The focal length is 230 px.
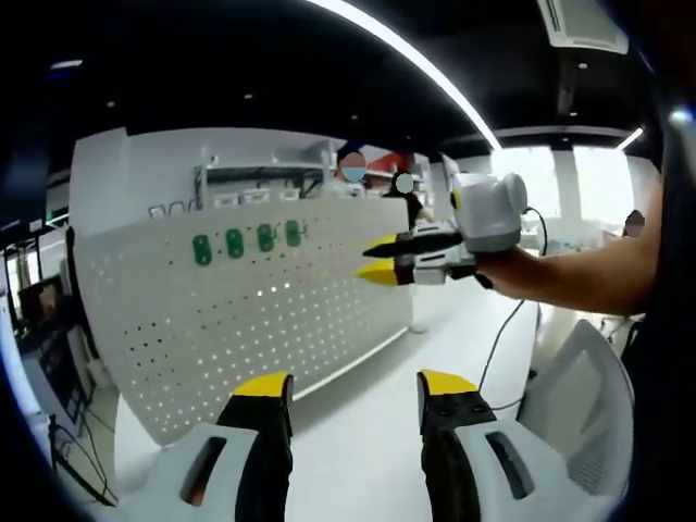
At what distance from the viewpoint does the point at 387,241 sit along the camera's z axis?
0.937ft

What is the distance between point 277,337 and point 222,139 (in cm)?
297.0

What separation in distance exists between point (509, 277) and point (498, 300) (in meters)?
0.641

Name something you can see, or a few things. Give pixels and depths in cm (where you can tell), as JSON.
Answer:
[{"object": "white chair", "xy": [593, 419]}, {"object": "white pegboard mounting plate", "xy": [250, 321], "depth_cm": 33.7}, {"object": "white table", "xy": [359, 447], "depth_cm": 27.4}, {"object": "cable", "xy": [497, 337]}, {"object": "rack", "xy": [261, 174], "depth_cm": 250.9}]

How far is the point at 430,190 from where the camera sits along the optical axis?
472.7 centimetres

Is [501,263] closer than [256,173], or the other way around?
[501,263]

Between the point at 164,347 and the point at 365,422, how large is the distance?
0.342 m

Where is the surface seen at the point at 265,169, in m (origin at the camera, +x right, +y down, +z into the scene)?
(-0.978, -1.108, 2.351)

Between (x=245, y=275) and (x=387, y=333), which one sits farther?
(x=387, y=333)

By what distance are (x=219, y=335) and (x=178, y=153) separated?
2.821 metres

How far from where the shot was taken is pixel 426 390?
8.5 centimetres

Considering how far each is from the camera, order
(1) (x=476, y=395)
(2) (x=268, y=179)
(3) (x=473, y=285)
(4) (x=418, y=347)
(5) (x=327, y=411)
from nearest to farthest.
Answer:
(1) (x=476, y=395) < (5) (x=327, y=411) < (4) (x=418, y=347) < (3) (x=473, y=285) < (2) (x=268, y=179)

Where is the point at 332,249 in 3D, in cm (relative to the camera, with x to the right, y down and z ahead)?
(-3.7, -3.2, 44.1)

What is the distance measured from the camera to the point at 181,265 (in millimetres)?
258

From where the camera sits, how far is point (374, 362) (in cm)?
50.8

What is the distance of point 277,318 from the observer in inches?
14.63

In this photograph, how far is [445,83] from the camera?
1827 millimetres

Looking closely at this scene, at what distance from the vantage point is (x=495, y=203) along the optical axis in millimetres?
169
